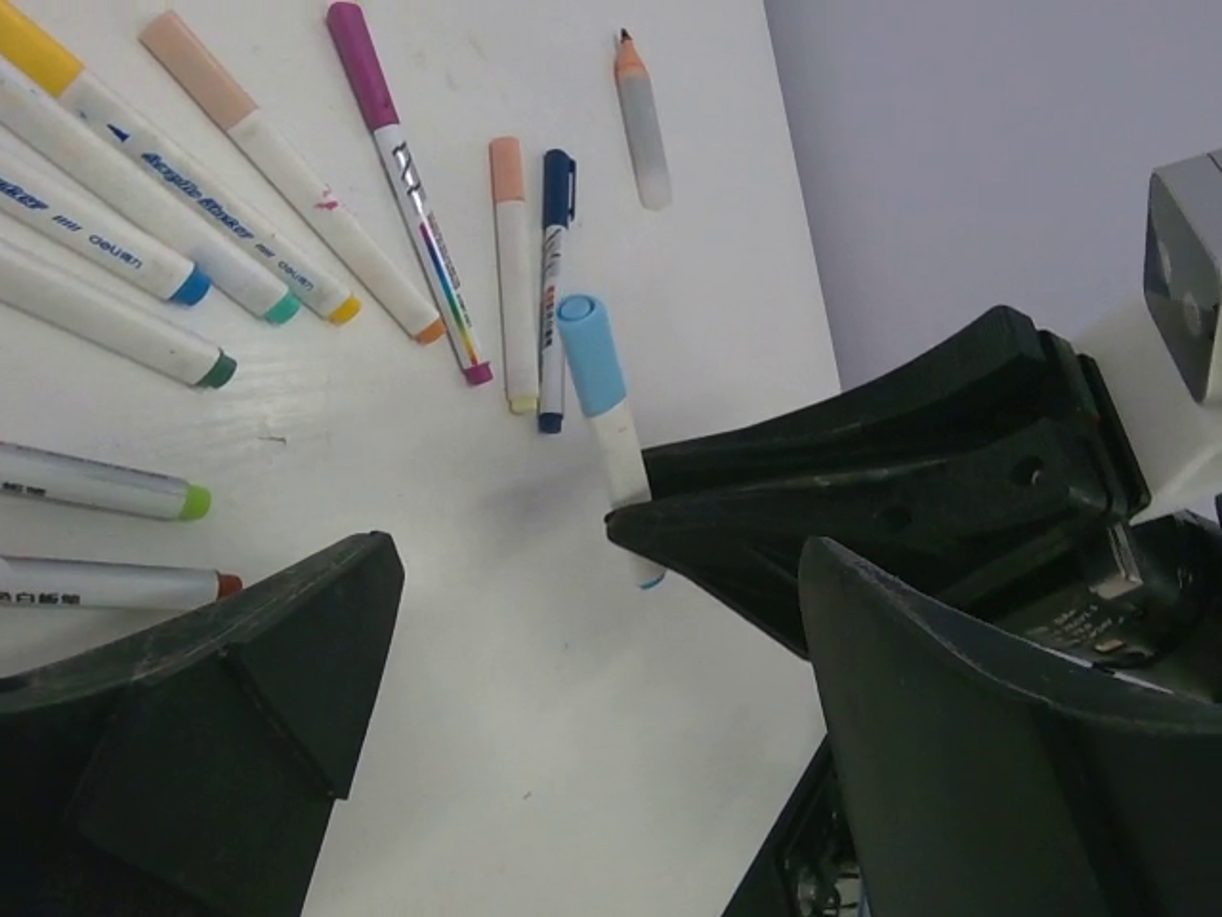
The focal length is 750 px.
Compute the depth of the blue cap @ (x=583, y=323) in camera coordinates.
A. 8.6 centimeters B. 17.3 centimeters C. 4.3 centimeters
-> B
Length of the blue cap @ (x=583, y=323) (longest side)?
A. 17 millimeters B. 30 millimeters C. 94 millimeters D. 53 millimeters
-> B
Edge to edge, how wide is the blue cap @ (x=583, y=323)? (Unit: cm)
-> 1.1 centimeters
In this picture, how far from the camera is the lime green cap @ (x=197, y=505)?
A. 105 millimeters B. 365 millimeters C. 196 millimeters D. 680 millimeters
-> C
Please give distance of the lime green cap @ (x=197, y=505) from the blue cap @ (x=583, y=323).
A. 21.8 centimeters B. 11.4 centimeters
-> B
